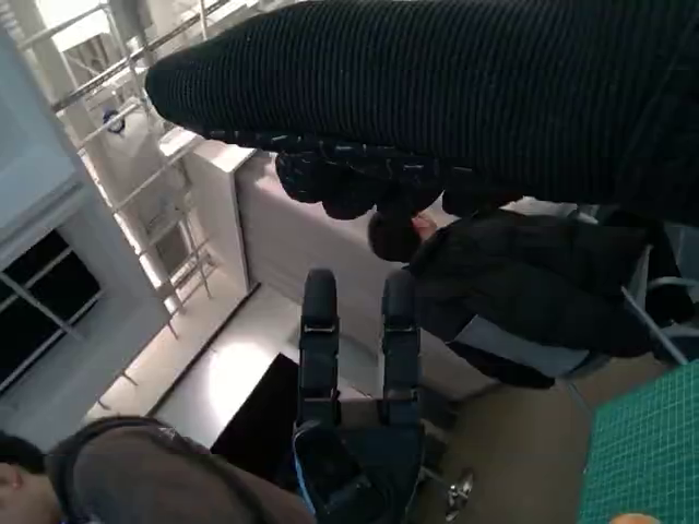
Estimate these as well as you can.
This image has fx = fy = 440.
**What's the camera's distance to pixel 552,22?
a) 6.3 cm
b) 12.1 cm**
a

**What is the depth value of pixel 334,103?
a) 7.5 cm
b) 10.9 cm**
a

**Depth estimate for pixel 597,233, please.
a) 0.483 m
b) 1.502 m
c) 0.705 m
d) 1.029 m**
d

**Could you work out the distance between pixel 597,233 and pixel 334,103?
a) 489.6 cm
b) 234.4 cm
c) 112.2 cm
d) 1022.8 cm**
c

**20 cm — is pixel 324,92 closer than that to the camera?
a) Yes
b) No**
a

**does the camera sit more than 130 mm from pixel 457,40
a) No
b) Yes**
a

